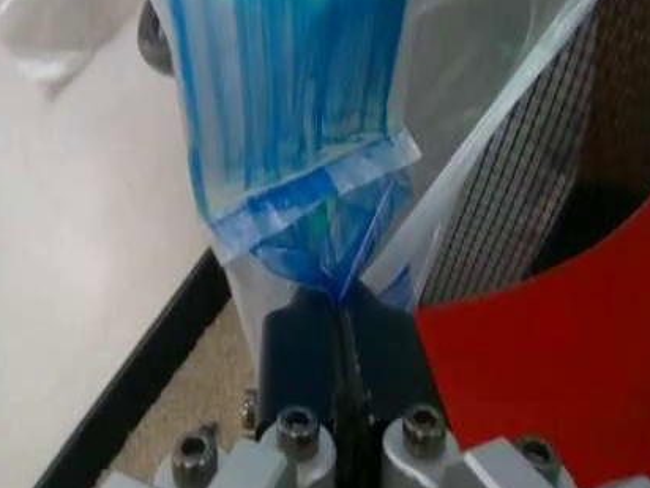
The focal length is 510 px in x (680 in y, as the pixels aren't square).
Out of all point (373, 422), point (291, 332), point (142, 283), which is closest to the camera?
point (373, 422)

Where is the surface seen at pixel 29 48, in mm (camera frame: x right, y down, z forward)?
(-244, -121, 414)

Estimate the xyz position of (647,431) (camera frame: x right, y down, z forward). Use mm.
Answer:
(148, 65, 244)

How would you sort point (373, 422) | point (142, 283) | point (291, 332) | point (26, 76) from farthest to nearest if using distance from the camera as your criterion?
point (142, 283), point (26, 76), point (291, 332), point (373, 422)

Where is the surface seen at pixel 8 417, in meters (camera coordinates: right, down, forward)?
(-0.300, 0.123, 0.455)

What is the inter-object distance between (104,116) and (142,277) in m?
0.12

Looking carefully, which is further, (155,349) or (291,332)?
(155,349)

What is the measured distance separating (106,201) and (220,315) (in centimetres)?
15.0

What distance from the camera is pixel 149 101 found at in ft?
1.57

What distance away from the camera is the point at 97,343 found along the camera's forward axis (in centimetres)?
49.2

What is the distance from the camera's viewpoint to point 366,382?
0.324ft

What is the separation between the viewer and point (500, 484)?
0.232 ft

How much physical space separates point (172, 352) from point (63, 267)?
12.9 cm

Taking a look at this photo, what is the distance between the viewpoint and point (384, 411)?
3.65 inches

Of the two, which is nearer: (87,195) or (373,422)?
(373,422)

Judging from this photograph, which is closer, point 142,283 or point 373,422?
point 373,422

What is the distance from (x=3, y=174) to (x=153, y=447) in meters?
0.23

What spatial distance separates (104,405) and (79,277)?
0.344ft

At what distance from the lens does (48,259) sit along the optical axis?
45.2 cm

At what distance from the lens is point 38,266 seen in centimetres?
44.8

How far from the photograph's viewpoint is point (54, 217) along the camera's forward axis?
0.45 m

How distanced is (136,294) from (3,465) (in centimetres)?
17.6

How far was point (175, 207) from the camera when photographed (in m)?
0.51
